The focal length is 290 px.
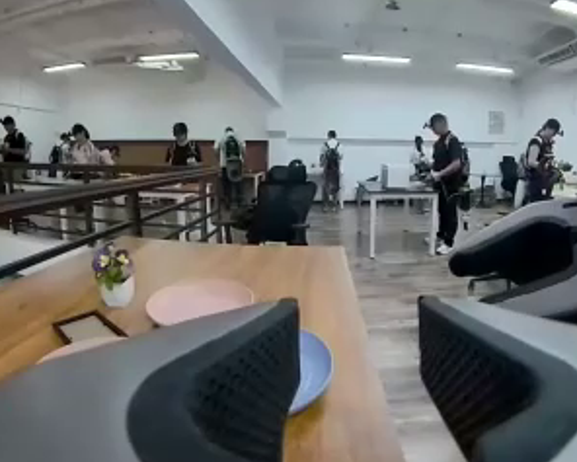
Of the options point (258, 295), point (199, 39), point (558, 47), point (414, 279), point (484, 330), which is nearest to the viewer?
point (484, 330)

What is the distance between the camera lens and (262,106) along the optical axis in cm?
546.0

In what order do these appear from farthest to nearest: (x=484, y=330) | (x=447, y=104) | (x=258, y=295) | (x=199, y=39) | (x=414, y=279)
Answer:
(x=447, y=104)
(x=414, y=279)
(x=199, y=39)
(x=258, y=295)
(x=484, y=330)

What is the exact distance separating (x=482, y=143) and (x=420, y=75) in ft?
6.49

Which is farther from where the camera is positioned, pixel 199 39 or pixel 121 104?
pixel 121 104

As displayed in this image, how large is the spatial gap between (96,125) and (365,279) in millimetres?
6069

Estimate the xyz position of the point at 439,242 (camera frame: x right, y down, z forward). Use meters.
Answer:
(1.714, 0.192, 3.130)

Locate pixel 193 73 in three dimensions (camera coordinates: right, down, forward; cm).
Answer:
(-198.4, -298.8, 526.4)

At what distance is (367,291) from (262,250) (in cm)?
154.7

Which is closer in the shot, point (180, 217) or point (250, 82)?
point (180, 217)

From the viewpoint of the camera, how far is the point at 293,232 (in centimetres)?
220.3

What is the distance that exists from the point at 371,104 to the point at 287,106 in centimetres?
168.0

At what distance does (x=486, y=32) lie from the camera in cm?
342.3

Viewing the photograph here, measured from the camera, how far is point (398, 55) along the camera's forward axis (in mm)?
4480

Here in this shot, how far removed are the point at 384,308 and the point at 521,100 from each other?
5880 mm

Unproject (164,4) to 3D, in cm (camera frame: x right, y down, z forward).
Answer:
(-89.9, -141.2, 156.2)

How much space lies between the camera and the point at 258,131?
5.59 metres

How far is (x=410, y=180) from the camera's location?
2.96 metres

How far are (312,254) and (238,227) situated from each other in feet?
5.53

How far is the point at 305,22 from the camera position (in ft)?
12.90

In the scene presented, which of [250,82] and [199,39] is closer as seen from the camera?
[199,39]

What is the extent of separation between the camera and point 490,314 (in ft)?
0.23

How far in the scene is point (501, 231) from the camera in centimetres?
18.5
